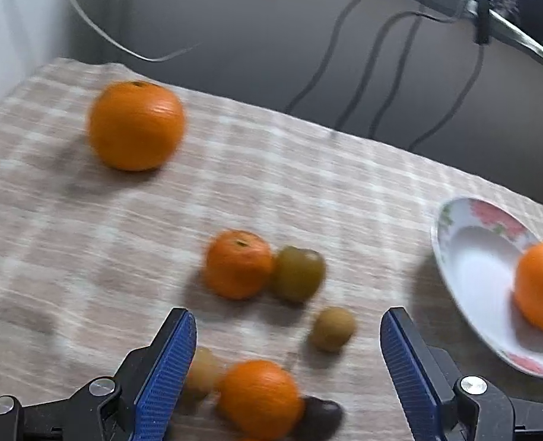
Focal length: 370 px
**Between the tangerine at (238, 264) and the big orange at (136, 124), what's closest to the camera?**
The tangerine.

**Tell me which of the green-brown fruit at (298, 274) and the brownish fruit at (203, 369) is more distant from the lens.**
The green-brown fruit.

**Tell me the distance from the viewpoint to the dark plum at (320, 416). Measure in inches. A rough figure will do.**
6 in.

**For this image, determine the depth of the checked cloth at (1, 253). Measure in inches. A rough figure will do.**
7 in.

